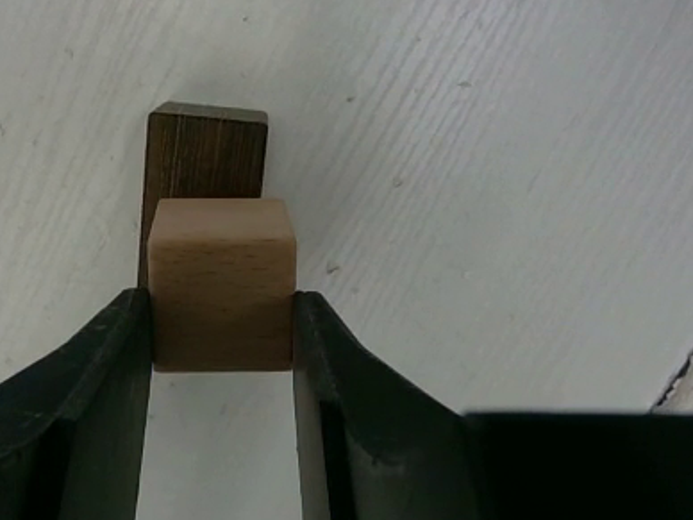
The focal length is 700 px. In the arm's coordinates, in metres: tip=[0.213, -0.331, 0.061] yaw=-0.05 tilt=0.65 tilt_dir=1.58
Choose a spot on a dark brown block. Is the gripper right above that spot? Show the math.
Dark brown block: at (204, 156)
Spot straight below the gripper: (215, 342)
Error right in the image ≈ -0.005 m
Error up in the image ≈ 0.037 m
Image right, in the arm's axes = (cos(yaw), sin(yaw)) = (cos(-0.05), sin(-0.05)) = (0.999, -0.050)
Image up, in the arm's axes = (-sin(yaw), cos(yaw)) = (0.050, 0.999)
Move = error right × image right + error up × image up = -0.005 × (0.999, -0.050) + 0.037 × (0.050, 0.999) = (-0.003, 0.037) m
New position = tip + move = (0.213, -0.331) + (-0.003, 0.037) = (0.210, -0.294) m
Distance to move = √((-0.003)² + 0.037²) = 0.037 m
Lined up (within 0.02 m)? 0.037 ≥ 0.02, so no
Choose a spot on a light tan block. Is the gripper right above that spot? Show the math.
Light tan block: at (222, 276)
Spot straight below the gripper: (215, 342)
Error right in the image ≈ 0.002 m
Error up in the image ≈ 0.016 m
Image right, in the arm's axes = (cos(yaw), sin(yaw)) = (cos(-0.05), sin(-0.05)) = (0.999, -0.050)
Image up, in the arm's axes = (-sin(yaw), cos(yaw)) = (0.050, 0.999)
Move = error right × image right + error up × image up = 0.002 × (0.999, -0.050) + 0.016 × (0.050, 0.999) = (0.003, 0.016) m
New position = tip + move = (0.213, -0.331) + (0.003, 0.016) = (0.216, -0.315) m
Distance to move = √(0.003² + 0.016²) = 0.016 m
Lined up (within 0.02 m)? 0.016 < 0.02, so yes
